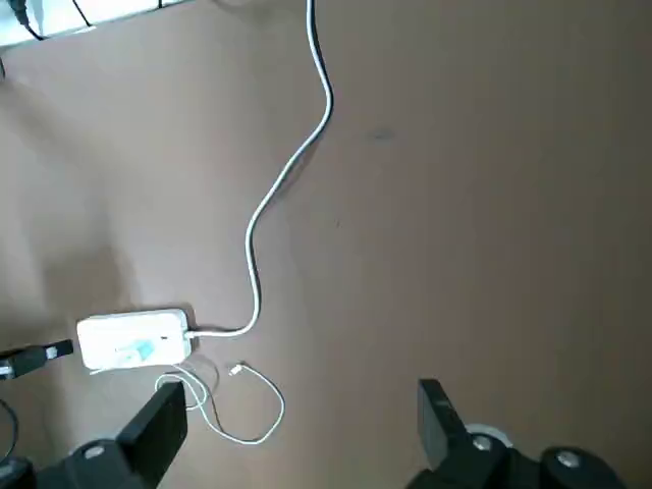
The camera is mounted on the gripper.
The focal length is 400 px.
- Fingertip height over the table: 0.490 m
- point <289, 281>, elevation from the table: 0.000 m
